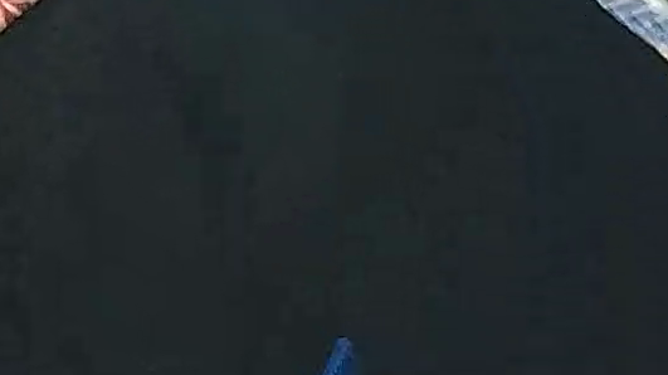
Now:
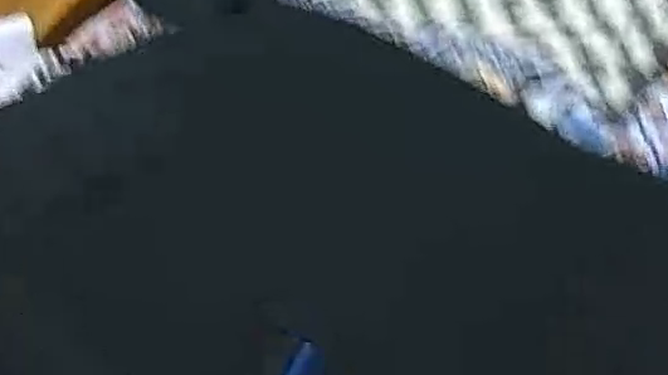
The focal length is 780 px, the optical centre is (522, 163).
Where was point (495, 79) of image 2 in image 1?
out of view
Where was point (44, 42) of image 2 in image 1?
out of view
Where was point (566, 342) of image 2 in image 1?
out of view
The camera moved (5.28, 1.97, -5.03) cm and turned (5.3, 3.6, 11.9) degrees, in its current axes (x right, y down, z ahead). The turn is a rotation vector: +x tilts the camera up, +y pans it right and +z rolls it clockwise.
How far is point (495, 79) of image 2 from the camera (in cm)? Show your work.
In image 1: out of view, so can't triangulate
Depth by eye ~ 32.7 cm
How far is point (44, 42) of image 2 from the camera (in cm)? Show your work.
In image 1: out of view, so can't triangulate
Depth by eye ~ 58.6 cm
